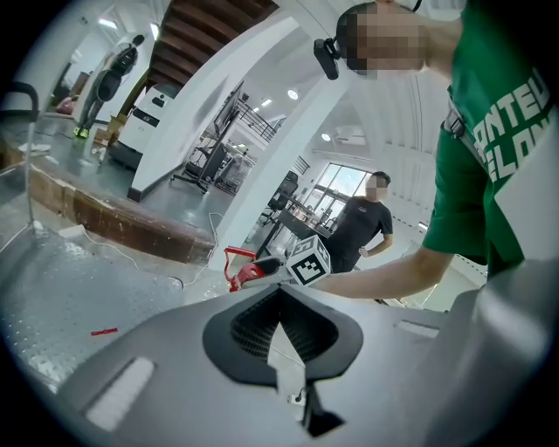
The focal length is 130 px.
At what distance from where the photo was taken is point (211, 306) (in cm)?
6.7

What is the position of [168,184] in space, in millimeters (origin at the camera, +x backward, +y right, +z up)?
(-1403, -1461, 476)

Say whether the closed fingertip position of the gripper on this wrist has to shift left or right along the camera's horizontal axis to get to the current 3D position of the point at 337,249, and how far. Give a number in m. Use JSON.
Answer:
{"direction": "right", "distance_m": 0.540}

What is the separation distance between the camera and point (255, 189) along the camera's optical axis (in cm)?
101.9

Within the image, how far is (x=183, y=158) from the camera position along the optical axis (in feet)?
7.817

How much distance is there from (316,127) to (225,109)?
120.3 cm

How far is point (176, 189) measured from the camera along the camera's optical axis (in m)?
1.462

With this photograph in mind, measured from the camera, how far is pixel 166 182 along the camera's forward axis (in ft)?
4.633

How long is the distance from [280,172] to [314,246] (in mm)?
934

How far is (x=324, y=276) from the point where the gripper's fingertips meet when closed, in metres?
0.177

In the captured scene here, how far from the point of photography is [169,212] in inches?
38.50

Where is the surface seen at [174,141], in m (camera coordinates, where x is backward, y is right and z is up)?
(-1.018, -1.075, 0.809)

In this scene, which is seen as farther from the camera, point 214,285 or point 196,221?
point 196,221

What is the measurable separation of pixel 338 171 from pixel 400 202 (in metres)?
4.227

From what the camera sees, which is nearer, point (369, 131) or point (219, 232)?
point (219, 232)

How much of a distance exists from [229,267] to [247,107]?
24.095 ft

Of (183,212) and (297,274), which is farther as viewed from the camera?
(183,212)

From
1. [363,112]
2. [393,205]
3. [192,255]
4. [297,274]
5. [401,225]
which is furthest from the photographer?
[401,225]

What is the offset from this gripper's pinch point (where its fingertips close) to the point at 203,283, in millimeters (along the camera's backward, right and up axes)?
(-853, -643, -472)

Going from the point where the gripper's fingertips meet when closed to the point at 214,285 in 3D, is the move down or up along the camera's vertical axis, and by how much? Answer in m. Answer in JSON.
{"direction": "down", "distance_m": 0.512}

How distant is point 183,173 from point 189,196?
1.085m

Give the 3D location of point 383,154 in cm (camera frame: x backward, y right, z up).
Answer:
(-188.6, 187.0, 121.2)

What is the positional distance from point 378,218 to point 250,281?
4.125 ft

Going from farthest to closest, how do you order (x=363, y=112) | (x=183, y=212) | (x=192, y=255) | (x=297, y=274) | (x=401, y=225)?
1. (x=401, y=225)
2. (x=363, y=112)
3. (x=183, y=212)
4. (x=192, y=255)
5. (x=297, y=274)

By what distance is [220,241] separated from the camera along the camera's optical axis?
42.35 inches

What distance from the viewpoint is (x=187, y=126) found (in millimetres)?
1127

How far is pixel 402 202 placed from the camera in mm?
2796
